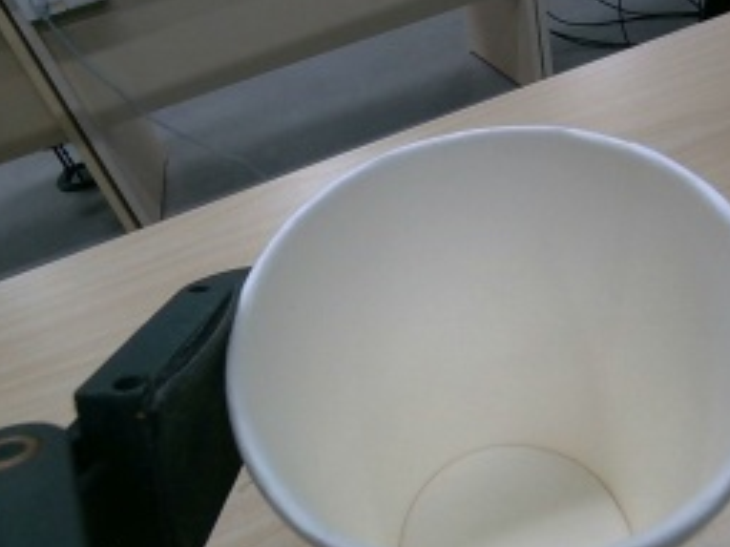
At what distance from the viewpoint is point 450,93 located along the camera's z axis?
1.828 metres

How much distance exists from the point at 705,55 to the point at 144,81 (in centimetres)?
133.5

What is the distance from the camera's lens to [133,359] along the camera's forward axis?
74 mm

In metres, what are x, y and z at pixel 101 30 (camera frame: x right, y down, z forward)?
(-0.552, -0.517, 1.368)

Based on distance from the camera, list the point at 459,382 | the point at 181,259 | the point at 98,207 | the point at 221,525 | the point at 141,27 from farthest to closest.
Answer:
1. the point at 98,207
2. the point at 141,27
3. the point at 181,259
4. the point at 221,525
5. the point at 459,382

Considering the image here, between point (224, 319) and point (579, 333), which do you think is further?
point (579, 333)

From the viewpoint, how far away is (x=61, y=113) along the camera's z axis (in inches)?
56.43

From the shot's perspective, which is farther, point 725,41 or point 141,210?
point 141,210

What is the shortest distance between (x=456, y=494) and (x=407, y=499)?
0.50 inches

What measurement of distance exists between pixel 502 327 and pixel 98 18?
4.831 feet

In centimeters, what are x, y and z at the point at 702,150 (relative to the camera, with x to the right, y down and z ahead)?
(15.5, -5.7, 26.9)

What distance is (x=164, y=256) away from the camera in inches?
12.95

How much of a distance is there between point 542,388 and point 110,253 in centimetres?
28.1

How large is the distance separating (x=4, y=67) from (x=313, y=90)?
0.961 m

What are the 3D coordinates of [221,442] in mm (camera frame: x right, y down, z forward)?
(-18, 21, 82)

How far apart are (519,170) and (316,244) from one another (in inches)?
1.29

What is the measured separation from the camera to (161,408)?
2.67 inches

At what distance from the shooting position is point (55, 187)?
2106 mm

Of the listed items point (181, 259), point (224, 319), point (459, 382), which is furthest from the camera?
point (181, 259)

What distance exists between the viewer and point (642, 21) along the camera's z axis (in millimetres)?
1698

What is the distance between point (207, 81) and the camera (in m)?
1.469

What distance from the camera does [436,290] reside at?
0.357ft

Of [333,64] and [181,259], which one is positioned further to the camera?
[333,64]
